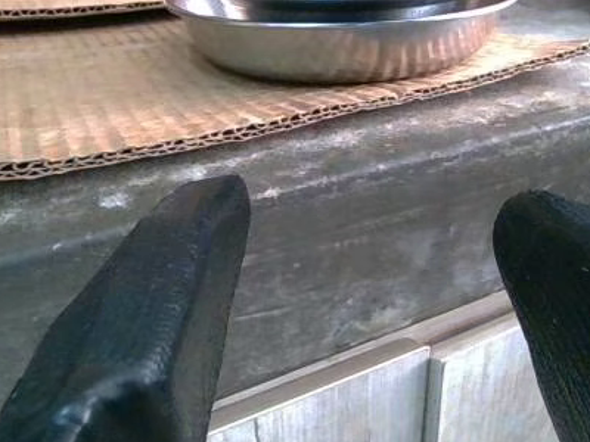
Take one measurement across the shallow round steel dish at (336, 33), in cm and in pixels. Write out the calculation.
Real size ≈ 12.6 cm
Endpoints: (189, 32), (490, 35)
Size in pixels = √((490 − 189)² + (35 − 32)²) = 301 px
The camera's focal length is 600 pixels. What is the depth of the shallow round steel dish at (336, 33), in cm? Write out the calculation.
Depth = focal length × real size / size in pixels = 600 × 12.6 / 301 = 25.1 cm
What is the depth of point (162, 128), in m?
0.194
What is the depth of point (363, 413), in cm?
23.8
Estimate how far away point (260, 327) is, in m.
0.196
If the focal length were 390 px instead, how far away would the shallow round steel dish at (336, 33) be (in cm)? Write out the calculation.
Depth = focal length × real size / size in pixels = 390 × 12.6 / 301 = 16.3 cm
